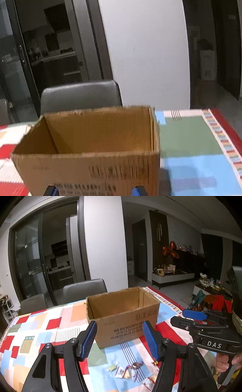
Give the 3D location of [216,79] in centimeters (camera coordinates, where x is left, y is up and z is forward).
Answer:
(-182.9, 43.5, 327.8)

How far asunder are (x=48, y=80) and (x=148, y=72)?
2.68 meters

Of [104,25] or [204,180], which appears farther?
[104,25]

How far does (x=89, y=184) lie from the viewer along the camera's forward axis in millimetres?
252

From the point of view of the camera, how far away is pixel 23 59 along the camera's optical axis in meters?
1.50

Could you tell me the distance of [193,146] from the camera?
0.46 meters

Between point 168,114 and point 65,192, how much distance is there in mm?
472

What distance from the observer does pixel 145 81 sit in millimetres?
1439

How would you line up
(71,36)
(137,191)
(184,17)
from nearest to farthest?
(137,191)
(184,17)
(71,36)

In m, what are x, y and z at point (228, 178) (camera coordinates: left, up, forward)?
(-0.245, -0.159, 0.336)

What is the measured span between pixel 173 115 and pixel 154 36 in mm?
850

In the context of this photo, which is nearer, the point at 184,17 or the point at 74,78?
the point at 184,17

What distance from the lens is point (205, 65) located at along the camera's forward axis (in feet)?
10.54

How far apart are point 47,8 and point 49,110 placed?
10.574 feet

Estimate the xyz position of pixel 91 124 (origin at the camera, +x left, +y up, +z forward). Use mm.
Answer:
(61, -54, 379)

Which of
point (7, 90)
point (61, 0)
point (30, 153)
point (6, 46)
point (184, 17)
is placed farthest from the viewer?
point (61, 0)

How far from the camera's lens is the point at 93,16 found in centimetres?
128.6

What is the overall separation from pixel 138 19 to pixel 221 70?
2.42 m

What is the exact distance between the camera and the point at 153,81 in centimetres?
143.4

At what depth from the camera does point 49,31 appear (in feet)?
11.71

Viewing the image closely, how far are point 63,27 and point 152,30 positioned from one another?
8.902 ft

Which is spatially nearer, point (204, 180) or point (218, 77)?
point (204, 180)

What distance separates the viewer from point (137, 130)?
0.37 metres
